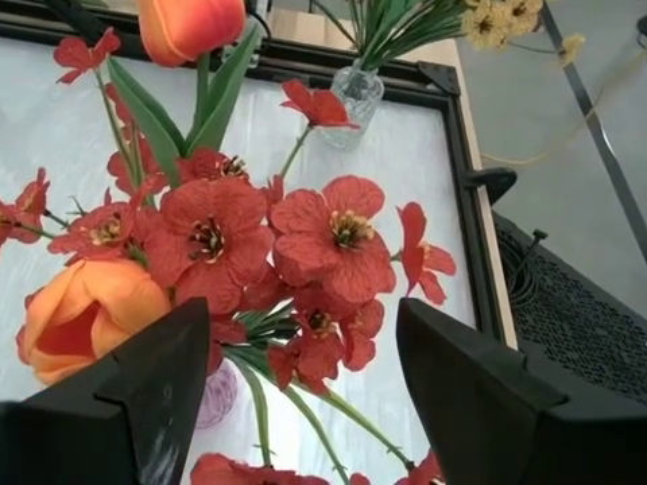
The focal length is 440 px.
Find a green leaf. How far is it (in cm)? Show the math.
Location: (224, 88)
Edge pixels: (203, 145), (244, 40)
Size in pixels = √((244 − 203)² + (145 − 40)²) = 113 px
True size ≈ 4.2 cm
Distance = focal length × true size / size in pixels = 440 × 4.2 / 113 = 16.4 cm
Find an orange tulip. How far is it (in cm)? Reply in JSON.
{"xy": [101, 301], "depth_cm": 9.5}
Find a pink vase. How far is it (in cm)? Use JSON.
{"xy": [221, 385], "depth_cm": 39.0}
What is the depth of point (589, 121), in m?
2.05
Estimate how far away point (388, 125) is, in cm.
62.0
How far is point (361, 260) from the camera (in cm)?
11.4
